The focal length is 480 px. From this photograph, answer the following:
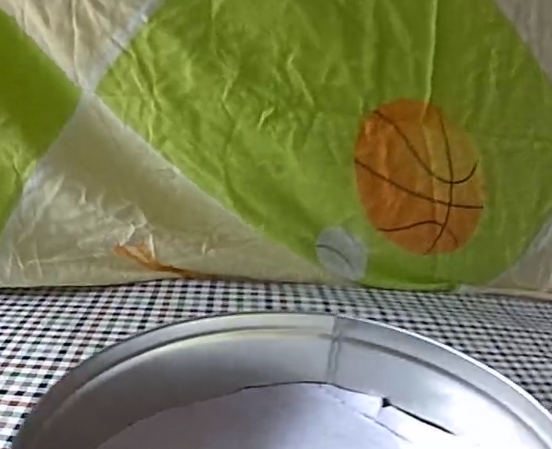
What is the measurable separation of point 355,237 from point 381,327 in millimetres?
210

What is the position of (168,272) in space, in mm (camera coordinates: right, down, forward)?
(-110, 48, 481)

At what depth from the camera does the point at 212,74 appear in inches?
16.06

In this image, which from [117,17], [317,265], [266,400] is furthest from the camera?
[317,265]

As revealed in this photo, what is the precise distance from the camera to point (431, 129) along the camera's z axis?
452 millimetres

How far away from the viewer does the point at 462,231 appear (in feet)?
1.617

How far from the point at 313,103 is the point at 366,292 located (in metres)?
0.214

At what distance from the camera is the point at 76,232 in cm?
44.1

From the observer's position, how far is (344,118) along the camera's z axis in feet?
1.436

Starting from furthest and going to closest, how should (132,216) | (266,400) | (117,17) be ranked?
(132,216) > (117,17) > (266,400)

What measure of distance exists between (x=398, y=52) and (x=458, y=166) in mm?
129

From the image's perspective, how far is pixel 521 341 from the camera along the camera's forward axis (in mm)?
440

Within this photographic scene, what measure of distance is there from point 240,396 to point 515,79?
1.373 feet

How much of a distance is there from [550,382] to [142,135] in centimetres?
43.5

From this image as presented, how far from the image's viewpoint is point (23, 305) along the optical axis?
415mm

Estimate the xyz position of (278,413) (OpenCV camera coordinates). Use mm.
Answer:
(3, 117, 284)

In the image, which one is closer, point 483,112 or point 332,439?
point 332,439

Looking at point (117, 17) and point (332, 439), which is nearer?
point (332, 439)

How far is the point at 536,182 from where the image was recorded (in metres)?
0.487

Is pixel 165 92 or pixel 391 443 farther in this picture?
pixel 165 92

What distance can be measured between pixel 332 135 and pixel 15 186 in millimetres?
302

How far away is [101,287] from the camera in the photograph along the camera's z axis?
46.8cm

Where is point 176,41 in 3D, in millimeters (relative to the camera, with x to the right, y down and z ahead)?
(-80, -163, 393)
